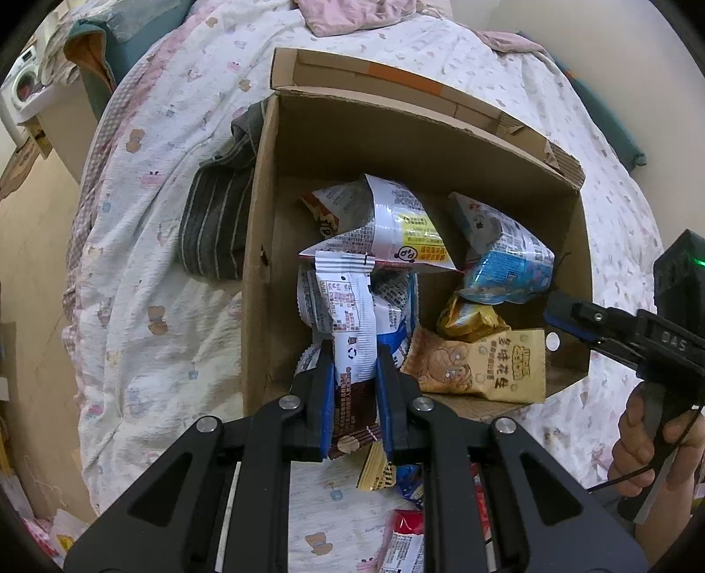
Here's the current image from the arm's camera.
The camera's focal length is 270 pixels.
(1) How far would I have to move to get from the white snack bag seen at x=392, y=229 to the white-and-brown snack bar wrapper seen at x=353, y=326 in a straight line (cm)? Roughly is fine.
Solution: Close to 7 cm.
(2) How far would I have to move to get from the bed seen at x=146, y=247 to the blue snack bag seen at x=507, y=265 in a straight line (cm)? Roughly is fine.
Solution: Close to 31 cm.
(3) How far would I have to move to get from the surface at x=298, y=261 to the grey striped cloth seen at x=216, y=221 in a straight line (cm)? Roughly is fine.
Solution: Close to 7 cm.
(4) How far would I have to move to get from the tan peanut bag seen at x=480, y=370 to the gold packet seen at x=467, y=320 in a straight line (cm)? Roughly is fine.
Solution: Close to 4 cm.
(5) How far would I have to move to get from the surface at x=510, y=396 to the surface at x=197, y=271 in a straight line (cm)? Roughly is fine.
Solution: Close to 26 cm.
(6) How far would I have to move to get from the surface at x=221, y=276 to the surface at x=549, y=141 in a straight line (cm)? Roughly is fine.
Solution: Close to 37 cm.
